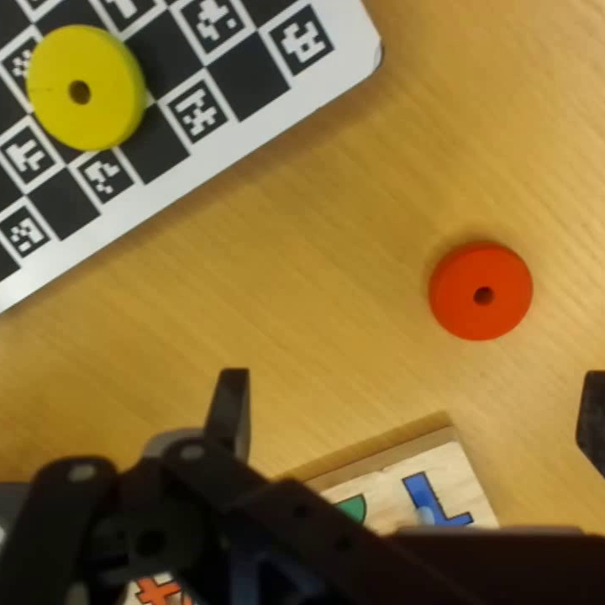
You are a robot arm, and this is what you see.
Jaw opening for the orange disc @ <483, 282>? [mm] ~36mm
How long would a straight line from the orange disc @ <483, 282> to the yellow disc @ <83, 76> be? [mm] ~151mm
Say the depth of the yellow disc @ <83, 76>. [mm] ~191mm
How far is the orange disc @ <483, 282> from me, looking through this camera? [mm] ~223mm
